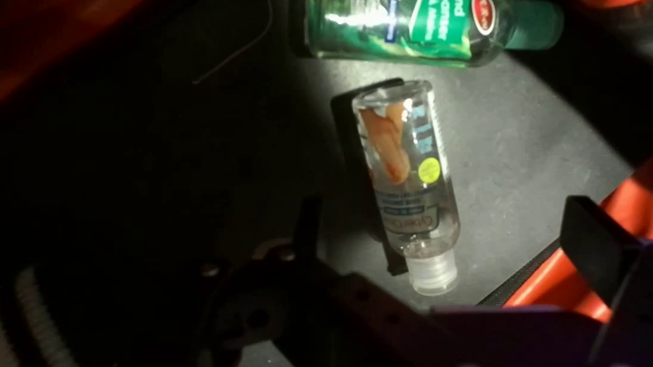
the white cap breadth (mm) = 22
